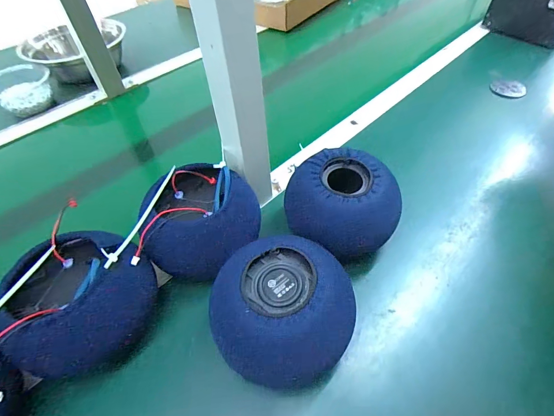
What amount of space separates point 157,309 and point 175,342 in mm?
45

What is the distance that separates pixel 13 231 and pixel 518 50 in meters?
1.099

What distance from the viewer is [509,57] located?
785 millimetres

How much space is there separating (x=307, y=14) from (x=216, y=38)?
71.1 centimetres

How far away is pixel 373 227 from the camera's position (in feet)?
1.188

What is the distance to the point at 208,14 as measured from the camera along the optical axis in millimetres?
267

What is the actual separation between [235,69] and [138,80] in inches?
19.92

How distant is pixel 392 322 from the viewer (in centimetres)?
98.6

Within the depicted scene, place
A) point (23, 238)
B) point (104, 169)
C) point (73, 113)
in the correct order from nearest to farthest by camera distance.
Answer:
1. point (23, 238)
2. point (73, 113)
3. point (104, 169)

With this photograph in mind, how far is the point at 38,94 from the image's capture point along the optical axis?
62.7 centimetres

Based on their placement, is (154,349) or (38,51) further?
(38,51)

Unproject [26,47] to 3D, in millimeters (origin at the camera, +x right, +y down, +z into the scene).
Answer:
(-488, -313, 650)

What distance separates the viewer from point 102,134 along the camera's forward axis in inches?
26.34

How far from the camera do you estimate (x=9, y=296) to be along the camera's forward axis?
0.950ft

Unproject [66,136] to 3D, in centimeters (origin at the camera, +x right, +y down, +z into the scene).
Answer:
(-37.2, -12.8, 59.4)

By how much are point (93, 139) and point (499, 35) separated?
96.0 centimetres

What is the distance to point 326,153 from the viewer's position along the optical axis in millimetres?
380

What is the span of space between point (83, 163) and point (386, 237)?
57.1 cm

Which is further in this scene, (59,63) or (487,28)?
(487,28)

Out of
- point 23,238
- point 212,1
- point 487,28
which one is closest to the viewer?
point 212,1

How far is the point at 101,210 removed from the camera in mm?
704

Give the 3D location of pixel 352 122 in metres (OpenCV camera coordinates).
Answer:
(0.136, -0.153, 0.580)

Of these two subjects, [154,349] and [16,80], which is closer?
[154,349]
